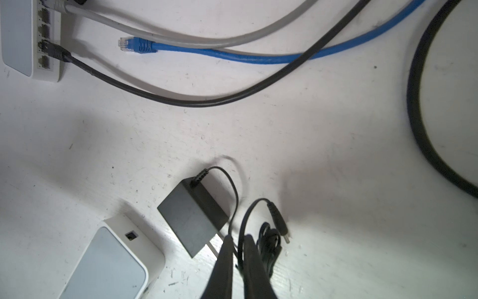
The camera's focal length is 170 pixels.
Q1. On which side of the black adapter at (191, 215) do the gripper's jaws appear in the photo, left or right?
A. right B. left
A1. A

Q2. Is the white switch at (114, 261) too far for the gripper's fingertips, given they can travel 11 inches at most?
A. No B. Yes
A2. A

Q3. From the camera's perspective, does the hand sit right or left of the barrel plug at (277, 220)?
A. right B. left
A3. B

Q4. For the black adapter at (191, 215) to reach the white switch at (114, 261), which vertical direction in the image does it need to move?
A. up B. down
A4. B

